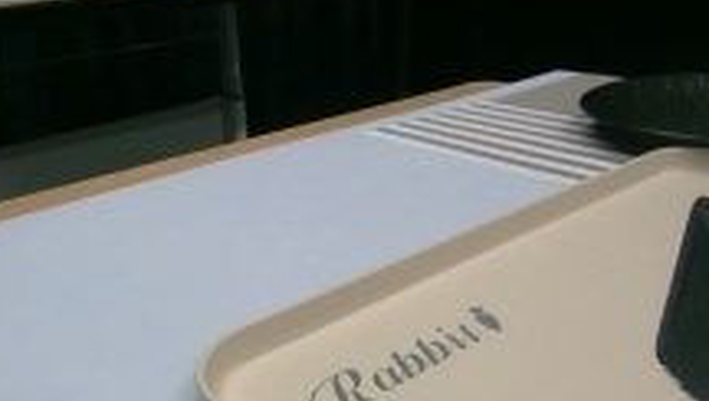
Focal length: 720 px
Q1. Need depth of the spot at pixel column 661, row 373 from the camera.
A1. 27.0 cm

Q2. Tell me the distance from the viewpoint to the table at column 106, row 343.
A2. 30.0 cm

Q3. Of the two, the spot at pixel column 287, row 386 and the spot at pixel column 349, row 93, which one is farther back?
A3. the spot at pixel column 349, row 93

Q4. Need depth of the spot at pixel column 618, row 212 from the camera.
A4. 41.8 cm

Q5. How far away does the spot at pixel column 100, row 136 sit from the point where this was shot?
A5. 174.3 cm

